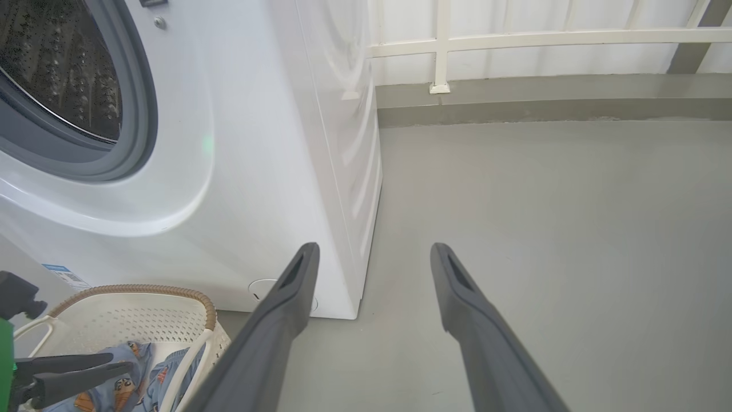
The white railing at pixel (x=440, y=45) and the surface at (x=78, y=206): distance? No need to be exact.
92 centimetres
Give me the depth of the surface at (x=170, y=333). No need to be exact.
45 centimetres
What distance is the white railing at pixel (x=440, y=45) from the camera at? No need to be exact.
85 centimetres
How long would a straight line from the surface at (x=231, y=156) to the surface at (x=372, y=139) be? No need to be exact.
34 centimetres
